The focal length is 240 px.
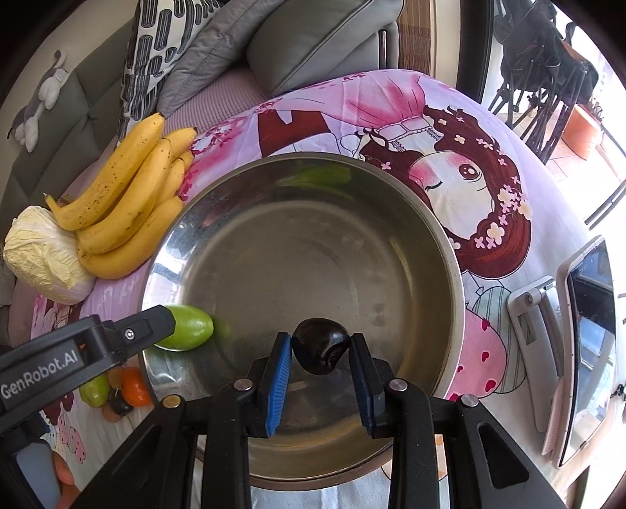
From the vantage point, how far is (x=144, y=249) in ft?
0.68

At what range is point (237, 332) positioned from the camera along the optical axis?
16.5 centimetres

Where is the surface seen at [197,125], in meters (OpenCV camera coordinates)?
(-0.206, -0.260, 0.316)

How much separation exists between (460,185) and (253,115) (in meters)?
0.28

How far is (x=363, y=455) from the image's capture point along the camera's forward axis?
3.87 inches

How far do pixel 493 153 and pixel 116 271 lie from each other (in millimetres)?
418

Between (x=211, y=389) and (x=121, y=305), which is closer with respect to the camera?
(x=211, y=389)

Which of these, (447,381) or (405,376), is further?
(405,376)

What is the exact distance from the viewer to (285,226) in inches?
7.28

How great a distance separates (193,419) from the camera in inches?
2.39

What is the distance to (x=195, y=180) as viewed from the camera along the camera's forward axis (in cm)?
24.2

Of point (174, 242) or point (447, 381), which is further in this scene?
point (174, 242)

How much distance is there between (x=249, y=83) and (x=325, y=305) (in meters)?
0.43

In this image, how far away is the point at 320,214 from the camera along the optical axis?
180 millimetres

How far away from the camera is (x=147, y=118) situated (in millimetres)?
154

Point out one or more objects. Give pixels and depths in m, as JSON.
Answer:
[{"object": "dark plum", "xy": [322, 344], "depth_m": 0.105}]

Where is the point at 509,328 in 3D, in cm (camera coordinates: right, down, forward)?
(13.2, 3.6, 12.3)

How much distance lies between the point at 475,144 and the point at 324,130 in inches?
6.24
